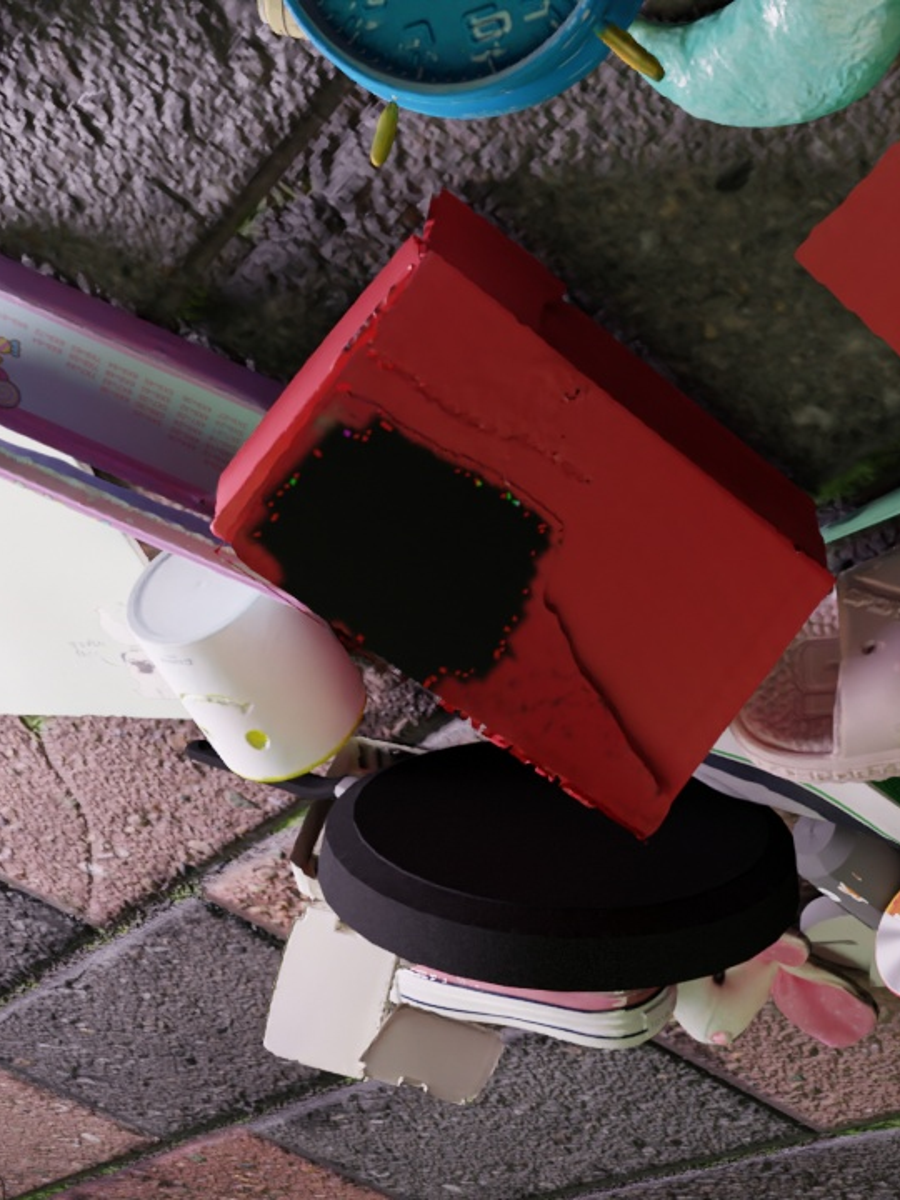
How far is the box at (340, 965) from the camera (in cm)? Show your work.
Endpoints: (386, 743), (386, 1084)
Real size: about 18.2 cm
Apparent size = 1084 - 743 = 341 px
Focal length: about 1530 px
Distance from the camera = focal length * real size / apparent size = 1530 * 18.2 / 341 = 81.7 cm
